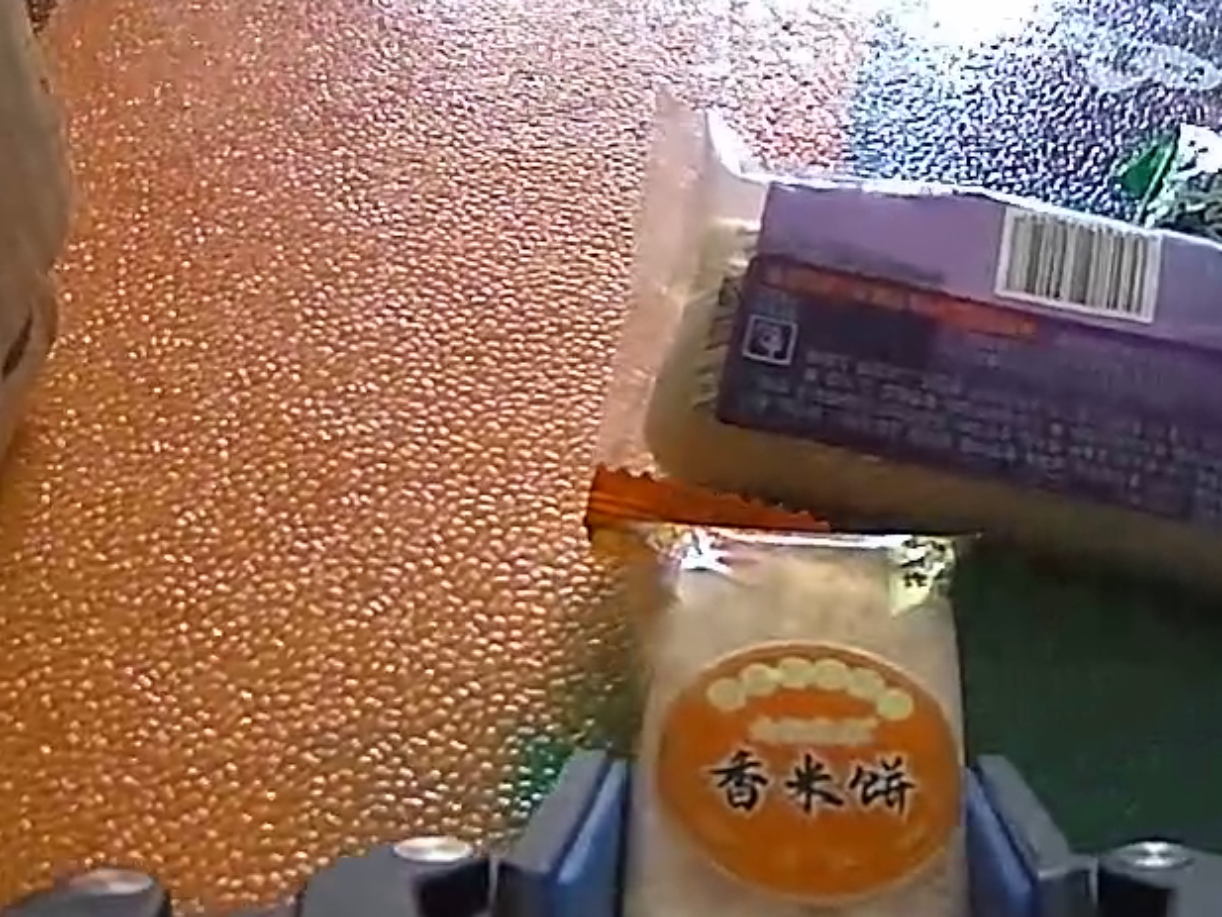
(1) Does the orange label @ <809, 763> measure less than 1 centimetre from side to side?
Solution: No
